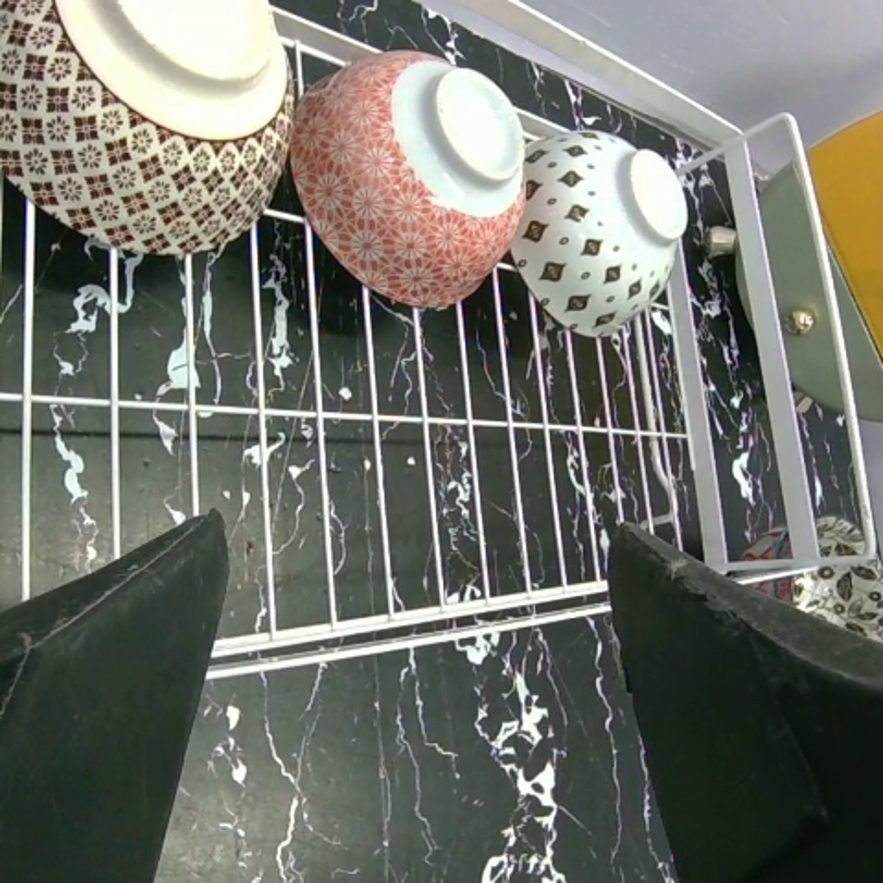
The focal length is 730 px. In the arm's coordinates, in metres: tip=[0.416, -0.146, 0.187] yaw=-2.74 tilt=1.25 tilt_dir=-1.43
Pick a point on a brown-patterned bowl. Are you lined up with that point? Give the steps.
Brown-patterned bowl: pixel (107, 164)
Spot straight below the gripper: (145, 591)
Gap right in the image ~ -0.052 m
Gap up in the image ~ 0.121 m
Image right, in the arm's axes = (cos(yaw), sin(yaw)) = (cos(-2.74), sin(-2.74)) = (-0.920, -0.391)
Image up, in the arm's axes = (-sin(yaw), cos(yaw)) = (0.391, -0.920)
Move = gap right * image right + gap up * image up = -0.052 * (-0.920, -0.391) + 0.121 * (0.391, -0.920) = (0.095, -0.091) m
Goal = tip + move = (0.416, -0.146) + (0.095, -0.091) = (0.511, -0.237) m
Distance to move = sqrt(0.095**2 + (-0.091)**2) = 0.132 m
Lined up (within 0.02 m)? 0.132 >= 0.02, so no
